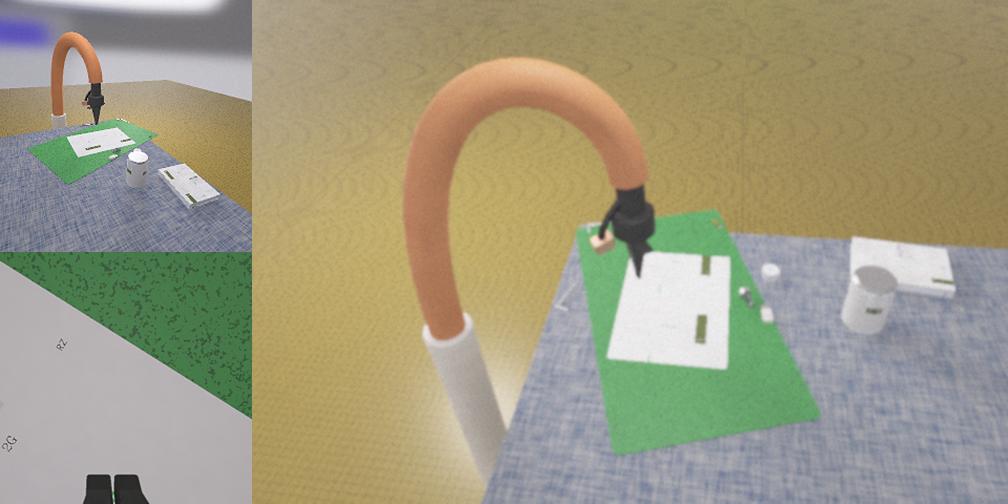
the depth at the spot at (x=149, y=416)?
Answer: About 16.4 cm.
How far back from the lens is the spot at (x=129, y=293)?
Answer: About 14.8 cm.
Is it the case that the spot at (x=122, y=266) is closer to the camera than the spot at (x=224, y=426)?
Answer: Yes.
How much is the distance from the spot at (x=122, y=266) to the spot at (x=224, y=426)?
Answer: About 9.2 cm.
